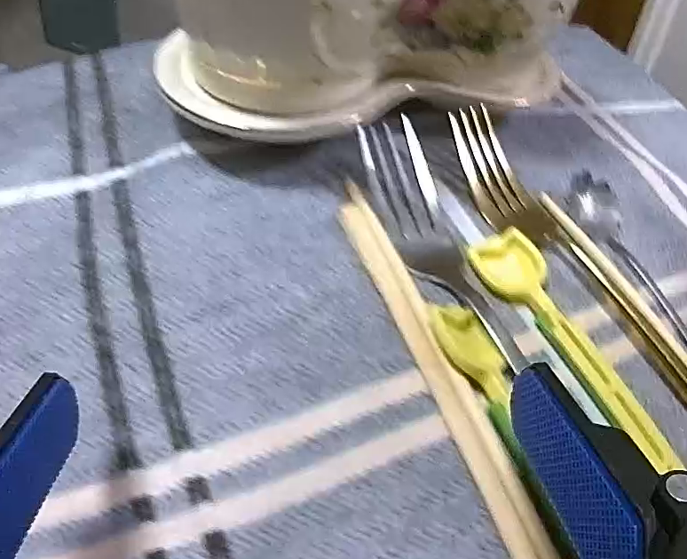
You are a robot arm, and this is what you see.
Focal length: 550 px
Q1. Estimate the distance between the camera and the point at (543,258). I need it in meters.
A1. 0.190m.

Q2. Going by depth from the camera, is the point at (596,212) the nearer one relative to the point at (79,351)? Yes or no?
A2. No.

Q3. Which is farther from the spot the photo was taken from, the point at (625,31) or the point at (101,79)?
A3. The point at (625,31).

